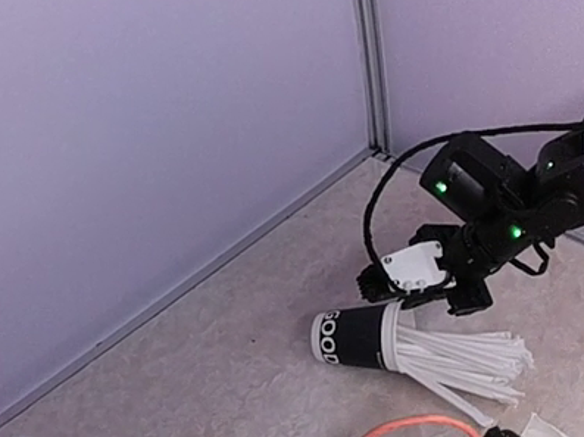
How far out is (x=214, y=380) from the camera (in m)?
0.65

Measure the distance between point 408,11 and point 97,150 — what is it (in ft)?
1.82

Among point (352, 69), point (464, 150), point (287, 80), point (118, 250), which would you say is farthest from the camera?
point (352, 69)

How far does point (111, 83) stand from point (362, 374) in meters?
0.48

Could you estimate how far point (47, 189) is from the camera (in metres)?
0.59

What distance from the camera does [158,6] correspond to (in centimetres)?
60.6

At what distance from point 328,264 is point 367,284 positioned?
0.876ft

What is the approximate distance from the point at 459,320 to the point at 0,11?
2.201 feet

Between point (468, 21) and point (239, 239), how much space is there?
517 millimetres

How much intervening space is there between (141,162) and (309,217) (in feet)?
1.02

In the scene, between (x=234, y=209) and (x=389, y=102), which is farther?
(x=389, y=102)

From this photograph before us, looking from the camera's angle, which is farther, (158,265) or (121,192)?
(158,265)

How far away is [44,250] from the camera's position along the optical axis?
61.7 cm

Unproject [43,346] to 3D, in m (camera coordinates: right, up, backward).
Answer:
(-0.349, -0.183, -0.662)

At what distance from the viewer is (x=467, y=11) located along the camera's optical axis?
741mm

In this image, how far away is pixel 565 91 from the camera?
694 mm

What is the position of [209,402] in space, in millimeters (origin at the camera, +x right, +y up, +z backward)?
(-101, -231, -620)

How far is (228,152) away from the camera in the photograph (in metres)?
0.78

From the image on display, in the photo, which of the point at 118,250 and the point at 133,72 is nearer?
the point at 133,72

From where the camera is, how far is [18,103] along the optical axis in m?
0.53

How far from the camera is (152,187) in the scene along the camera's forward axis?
0.70 metres

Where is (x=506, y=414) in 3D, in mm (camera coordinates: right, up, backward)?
(252, -225, -541)

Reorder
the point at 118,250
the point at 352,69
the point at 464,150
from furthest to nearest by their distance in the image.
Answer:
the point at 352,69 > the point at 118,250 > the point at 464,150
